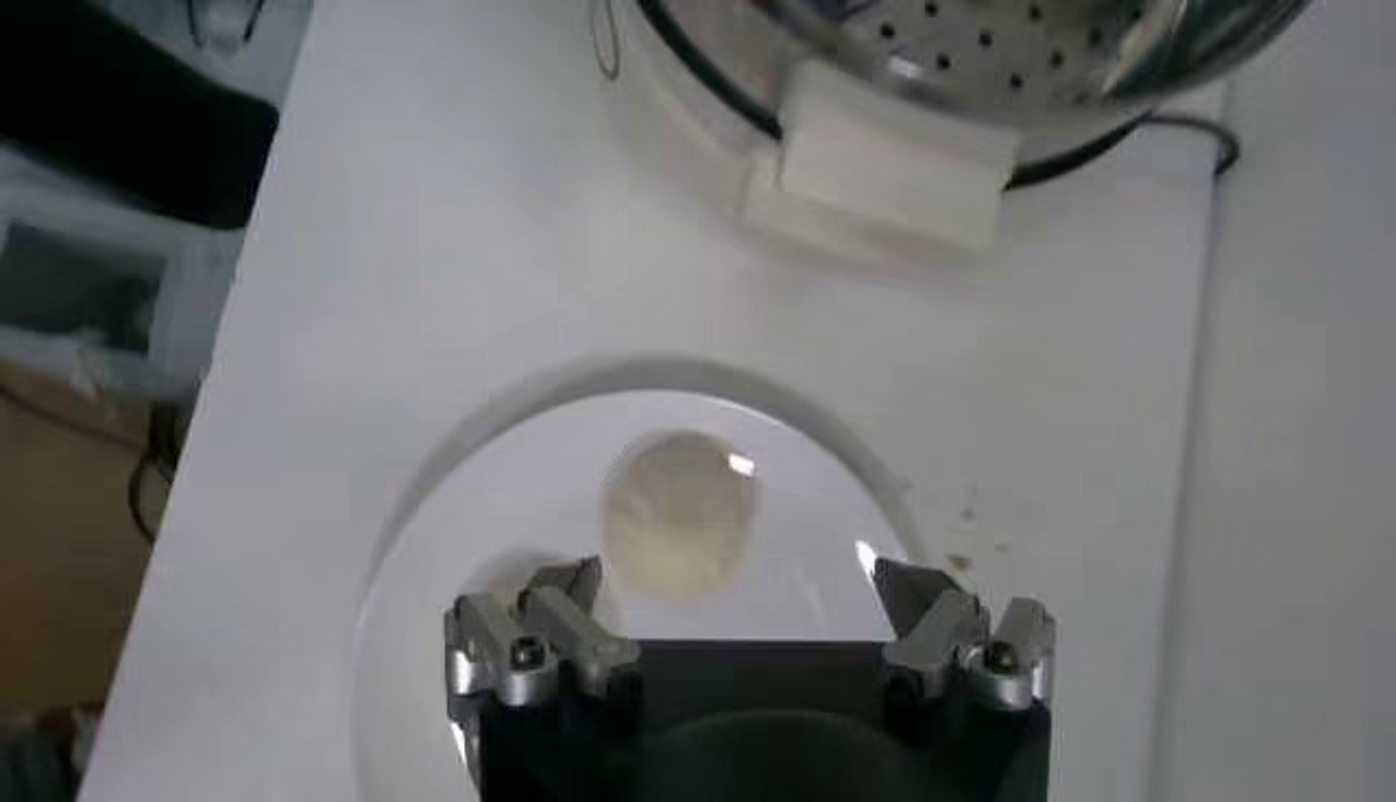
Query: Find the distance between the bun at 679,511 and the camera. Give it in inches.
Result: 15.5 inches.
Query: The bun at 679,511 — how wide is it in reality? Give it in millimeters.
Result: 83 millimeters.
